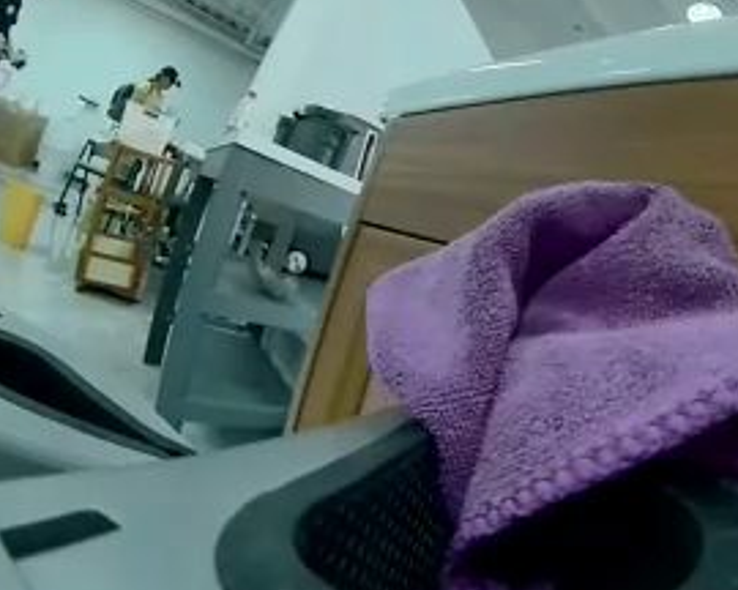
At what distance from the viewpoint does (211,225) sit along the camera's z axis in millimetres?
889

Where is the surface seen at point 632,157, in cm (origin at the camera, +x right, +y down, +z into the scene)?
(8.3, -4.3, 10.8)

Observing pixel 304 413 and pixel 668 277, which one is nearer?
pixel 668 277

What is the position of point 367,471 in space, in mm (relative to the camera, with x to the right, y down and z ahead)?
(-1, 32, 78)

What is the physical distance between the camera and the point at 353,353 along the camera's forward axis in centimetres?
24.2

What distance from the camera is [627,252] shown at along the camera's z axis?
0.081 meters

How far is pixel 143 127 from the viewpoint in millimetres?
1901

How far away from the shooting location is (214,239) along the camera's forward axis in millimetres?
899

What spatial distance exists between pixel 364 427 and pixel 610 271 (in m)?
0.067

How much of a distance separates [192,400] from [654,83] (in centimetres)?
104.8

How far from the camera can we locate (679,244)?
0.253 ft

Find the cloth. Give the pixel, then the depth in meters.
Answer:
(580, 348), 0.076 meters

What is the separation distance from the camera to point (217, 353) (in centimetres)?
133.0

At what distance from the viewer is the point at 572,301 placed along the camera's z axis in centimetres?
8.9

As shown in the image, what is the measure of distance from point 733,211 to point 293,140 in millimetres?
2939

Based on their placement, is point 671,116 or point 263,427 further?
point 263,427

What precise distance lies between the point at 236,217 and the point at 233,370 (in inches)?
20.72
